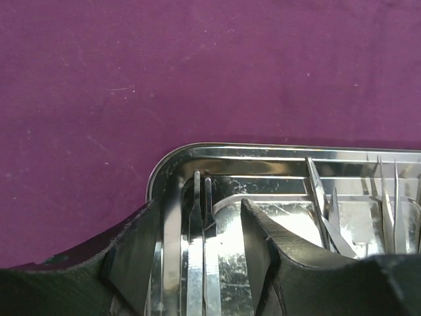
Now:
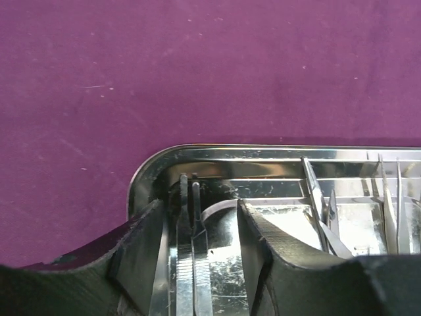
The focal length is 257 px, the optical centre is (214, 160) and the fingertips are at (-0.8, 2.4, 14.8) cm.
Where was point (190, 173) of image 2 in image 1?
[202, 169]
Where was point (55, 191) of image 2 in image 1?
[80, 183]
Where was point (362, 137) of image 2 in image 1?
[362, 140]
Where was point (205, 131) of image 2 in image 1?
[217, 131]
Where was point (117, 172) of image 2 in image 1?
[136, 167]
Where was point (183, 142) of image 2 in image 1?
[198, 141]
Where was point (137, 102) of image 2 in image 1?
[156, 103]
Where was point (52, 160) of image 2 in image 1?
[79, 155]
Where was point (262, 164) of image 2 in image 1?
[269, 162]
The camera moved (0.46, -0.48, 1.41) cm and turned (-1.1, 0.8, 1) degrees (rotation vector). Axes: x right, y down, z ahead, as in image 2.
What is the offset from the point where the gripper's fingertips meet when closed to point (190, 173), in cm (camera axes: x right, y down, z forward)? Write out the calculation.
Same point in image 1: (202, 169)
Lens distortion: small
Corrected for the turn = (202, 169) rotated by (1.1, -0.8, -1) degrees = (199, 164)
Shift in x = 199 - 190 = 9 px, too small to triangulate
Estimated depth: about 15.1 cm
Right of the camera = (x - centre x) * depth / focal length = (190 - 214) * 15.1 / 257 = -1.4 cm
Down from the camera = (y - centre y) * depth / focal length = (173 - 160) * 15.1 / 257 = 0.8 cm
Offset = (right, down, depth) - fingertips = (-1.4, 0.8, 15.1) - (-0.8, 2.4, 14.8) = (-0.6, -1.6, 0.3) cm
If I closed now, would that point be between the fingertips? maybe
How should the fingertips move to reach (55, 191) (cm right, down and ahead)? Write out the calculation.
Same point in image 1: (80, 183)
Lens distortion: small
Corrected for the turn = (80, 183) rotated by (1.1, -0.8, -1) degrees = (76, 181)
Shift in x = 76 - 55 = 21 px
Pixels from centre = 76 - 214 = -138 px
Depth = (focal length * move right - pixels from centre * move ahead) / shift = (257 * 0.46 - (-138) * 1.41) / 21 = (118.22 - (-194.58)) / 21 = 312.8 / 21 = 14.9 cm
Right of the camera = (x - centre x) * depth / focal length = (55 - 214) * 14.9 / 257 = -9.2 cm
Down from the camera = (y - centre y) * depth / focal length = (191 - 160) * 14.9 / 257 = 1.8 cm
Offset = (right, down, depth) - fingertips = (-9.2, 1.8, 14.9) - (-0.8, 2.4, 14.8) = (-8.4, -0.6, 0.1) cm
If I closed now, would that point be between the fingertips? no
